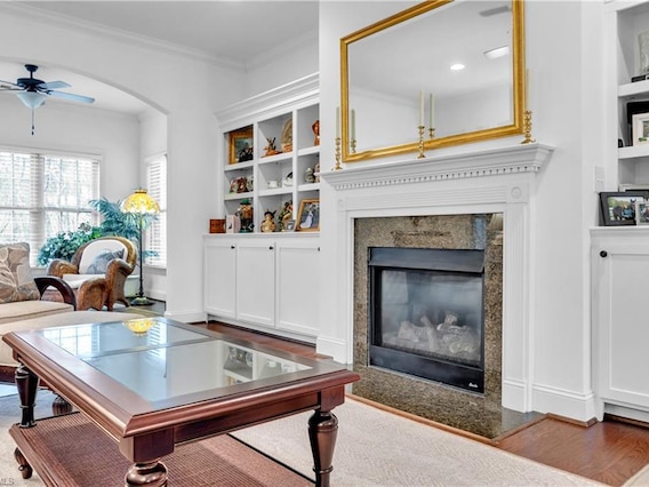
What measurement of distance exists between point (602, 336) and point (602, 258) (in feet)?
1.26

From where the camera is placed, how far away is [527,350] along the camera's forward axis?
106 inches

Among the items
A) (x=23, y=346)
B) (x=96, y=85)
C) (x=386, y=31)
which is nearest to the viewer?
(x=23, y=346)

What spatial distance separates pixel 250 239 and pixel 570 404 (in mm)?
3193

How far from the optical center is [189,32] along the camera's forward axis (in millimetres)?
5019

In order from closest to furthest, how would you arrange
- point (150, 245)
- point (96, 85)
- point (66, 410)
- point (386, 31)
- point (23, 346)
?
point (23, 346) → point (66, 410) → point (386, 31) → point (96, 85) → point (150, 245)

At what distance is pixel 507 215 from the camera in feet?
9.11

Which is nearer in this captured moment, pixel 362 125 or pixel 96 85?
pixel 362 125

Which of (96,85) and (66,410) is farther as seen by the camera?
(96,85)

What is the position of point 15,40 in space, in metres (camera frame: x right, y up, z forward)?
(-2.70, 1.77, 4.49)

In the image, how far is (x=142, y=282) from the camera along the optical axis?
7.35 m

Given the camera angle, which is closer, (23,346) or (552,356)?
(23,346)

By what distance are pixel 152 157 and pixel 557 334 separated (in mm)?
6541

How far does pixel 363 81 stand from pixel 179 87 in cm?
263

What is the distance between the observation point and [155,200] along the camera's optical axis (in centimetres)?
754

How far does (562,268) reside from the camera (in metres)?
2.59

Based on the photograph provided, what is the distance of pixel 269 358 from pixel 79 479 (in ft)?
2.28

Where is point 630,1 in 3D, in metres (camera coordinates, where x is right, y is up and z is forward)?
(1.58, 1.25, 2.63)

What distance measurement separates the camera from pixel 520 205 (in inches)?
107

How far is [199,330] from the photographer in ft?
7.77

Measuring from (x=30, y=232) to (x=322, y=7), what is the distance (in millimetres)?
5449

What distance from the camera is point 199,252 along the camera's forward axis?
5.63 meters

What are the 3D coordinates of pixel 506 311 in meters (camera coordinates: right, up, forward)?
(0.99, -0.37, 2.78)
